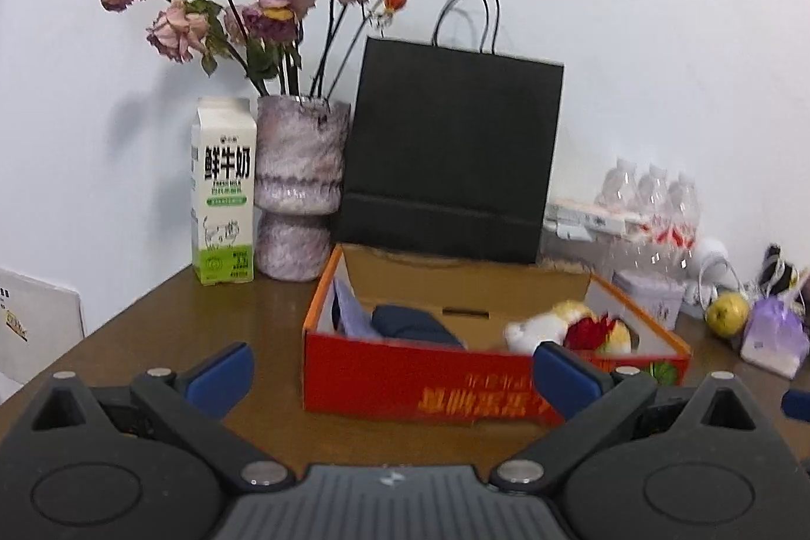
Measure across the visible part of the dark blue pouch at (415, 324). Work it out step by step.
Actual size ~ 7.3 cm
Edges: (371, 318), (449, 329)
Size in the image = sqrt((449 - 371)**2 + (329 - 318)**2) = 79 px
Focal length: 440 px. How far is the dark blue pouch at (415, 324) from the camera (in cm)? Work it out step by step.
Depth = focal length * actual size / size in the image = 440 * 7.3 / 79 = 40.7 cm
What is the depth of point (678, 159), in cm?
60.9
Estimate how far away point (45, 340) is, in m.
0.75
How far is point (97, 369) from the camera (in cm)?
30.2
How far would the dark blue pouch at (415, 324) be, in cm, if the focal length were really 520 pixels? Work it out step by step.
Depth = focal length * actual size / size in the image = 520 * 7.3 / 79 = 48.1 cm
